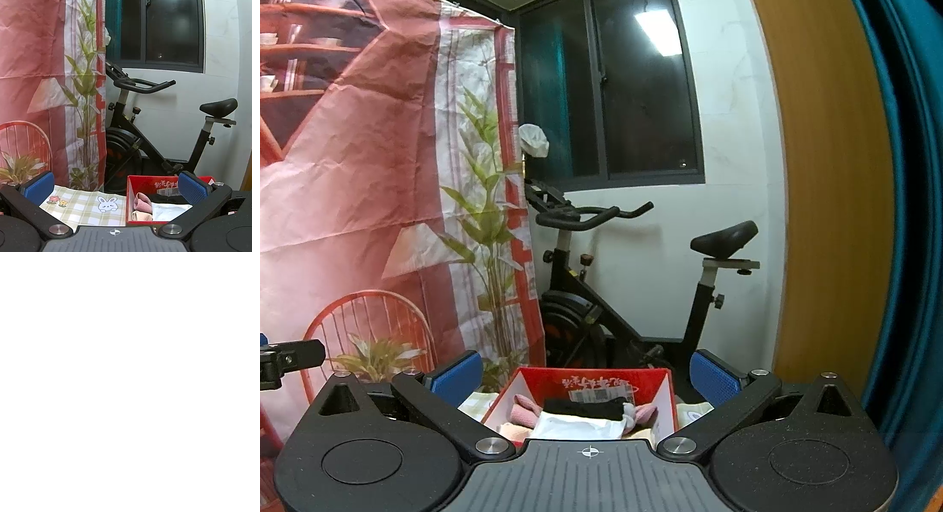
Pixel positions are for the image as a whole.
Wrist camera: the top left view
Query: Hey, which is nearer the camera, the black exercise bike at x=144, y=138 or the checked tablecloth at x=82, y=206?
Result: the checked tablecloth
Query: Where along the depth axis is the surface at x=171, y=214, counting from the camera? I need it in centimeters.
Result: 50 centimeters
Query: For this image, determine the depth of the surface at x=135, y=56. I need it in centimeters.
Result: 161 centimeters
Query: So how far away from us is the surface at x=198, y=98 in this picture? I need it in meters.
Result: 1.39 meters
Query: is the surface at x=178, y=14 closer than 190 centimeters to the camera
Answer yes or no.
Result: yes
